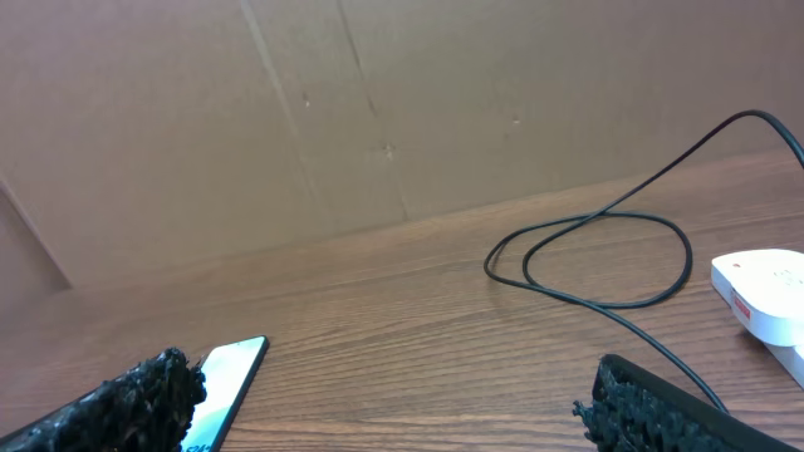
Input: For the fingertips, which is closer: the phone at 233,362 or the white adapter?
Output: white adapter
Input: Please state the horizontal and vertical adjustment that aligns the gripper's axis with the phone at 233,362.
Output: left 18.4 cm; down 25.1 cm
